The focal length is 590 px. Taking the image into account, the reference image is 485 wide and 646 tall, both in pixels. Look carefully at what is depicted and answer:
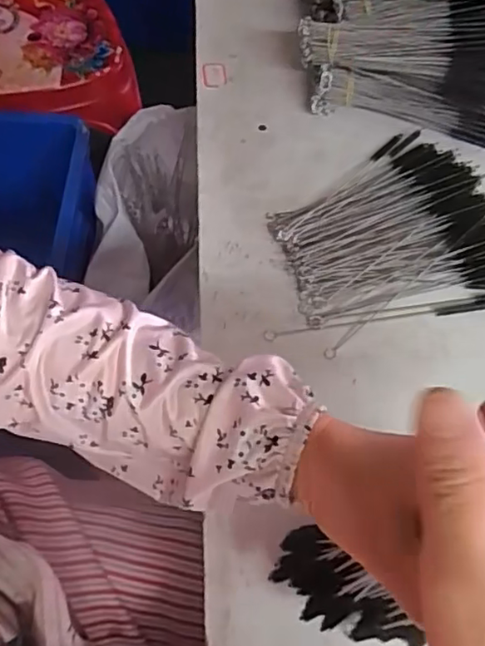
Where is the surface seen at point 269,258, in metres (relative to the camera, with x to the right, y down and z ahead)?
(0.025, -0.057, 0.513)

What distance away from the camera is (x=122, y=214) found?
0.756 metres

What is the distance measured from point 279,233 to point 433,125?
8.26 inches

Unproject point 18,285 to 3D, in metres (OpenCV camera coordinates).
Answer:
(-0.116, -0.020, 0.311)

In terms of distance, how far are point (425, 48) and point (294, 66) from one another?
0.153m

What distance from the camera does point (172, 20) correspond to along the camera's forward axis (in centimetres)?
153.0

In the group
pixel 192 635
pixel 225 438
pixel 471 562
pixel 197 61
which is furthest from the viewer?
pixel 197 61

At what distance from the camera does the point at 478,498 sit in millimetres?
168

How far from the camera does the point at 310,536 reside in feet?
1.177

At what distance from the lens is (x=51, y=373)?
30.3 cm

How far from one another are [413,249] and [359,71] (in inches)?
7.83

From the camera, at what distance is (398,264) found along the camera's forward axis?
500mm

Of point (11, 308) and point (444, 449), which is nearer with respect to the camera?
point (444, 449)

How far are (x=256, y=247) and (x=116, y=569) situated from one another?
27.9 cm

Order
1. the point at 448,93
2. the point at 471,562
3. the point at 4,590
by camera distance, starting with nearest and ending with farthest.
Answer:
1. the point at 471,562
2. the point at 4,590
3. the point at 448,93

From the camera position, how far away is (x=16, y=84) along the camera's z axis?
90.4 centimetres

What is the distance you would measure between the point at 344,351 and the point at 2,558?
278mm

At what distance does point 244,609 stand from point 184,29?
4.980ft

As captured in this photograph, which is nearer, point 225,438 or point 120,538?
point 225,438

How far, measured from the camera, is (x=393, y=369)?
0.461m

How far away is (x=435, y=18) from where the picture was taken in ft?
1.793

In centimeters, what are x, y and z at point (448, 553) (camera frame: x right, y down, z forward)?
(5.7, 6.3, 16.2)

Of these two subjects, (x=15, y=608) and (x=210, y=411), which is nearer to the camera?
(x=210, y=411)
